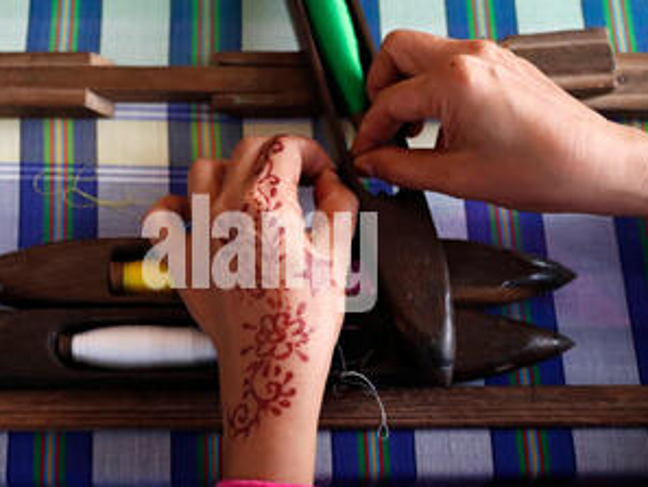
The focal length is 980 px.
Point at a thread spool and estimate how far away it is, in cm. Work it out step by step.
Position in the image: (138, 348)
Endpoints: (60, 348), (214, 348)
Apparent size = 214 - 60 = 154 px
Physical size ~ 9.8 cm
Depth = focal length * physical size / apparent size = 980 * 9.8 / 154 = 62.4 cm
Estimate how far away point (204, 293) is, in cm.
61.1
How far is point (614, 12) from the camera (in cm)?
75.4
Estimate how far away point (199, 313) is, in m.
0.613
